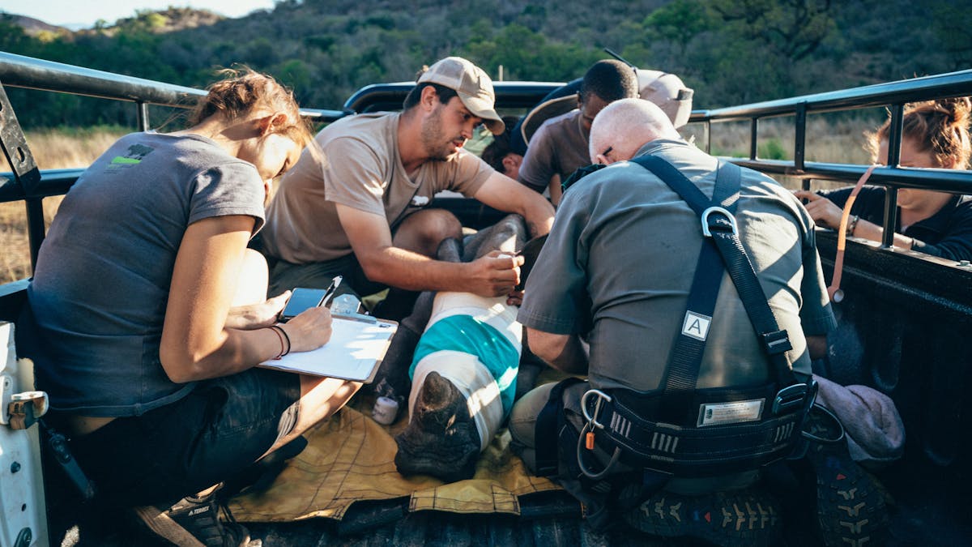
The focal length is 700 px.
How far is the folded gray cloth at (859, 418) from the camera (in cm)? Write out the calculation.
Edge pixels: (814, 374), (871, 461)
Actual size ≈ 33.4 cm
Apparent size = √((871 − 814)² + (461 − 374)²) = 104 px
Distance = focal length × actual size / apparent size = 700 × 33.4 / 104 = 224.8 cm
